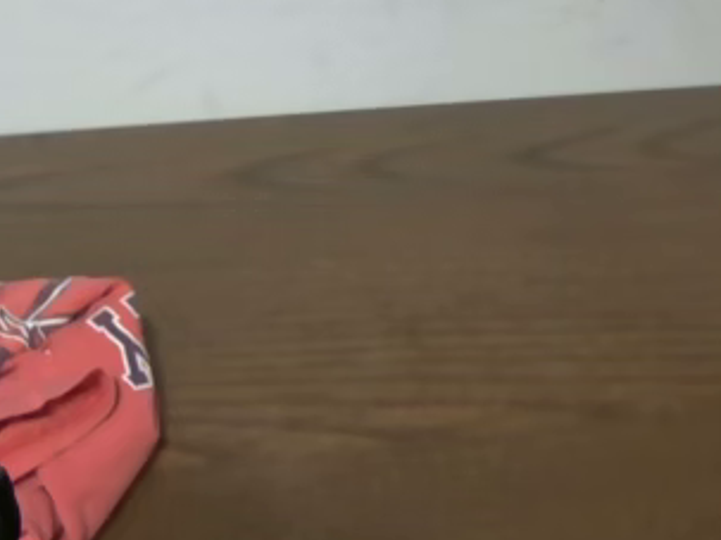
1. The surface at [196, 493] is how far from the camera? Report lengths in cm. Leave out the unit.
31.0
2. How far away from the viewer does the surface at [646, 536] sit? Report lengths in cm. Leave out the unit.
28.5
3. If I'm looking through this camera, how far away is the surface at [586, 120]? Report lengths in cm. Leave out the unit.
58.2
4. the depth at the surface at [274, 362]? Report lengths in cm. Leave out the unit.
37.1
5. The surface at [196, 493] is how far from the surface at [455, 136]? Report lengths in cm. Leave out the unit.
34.5
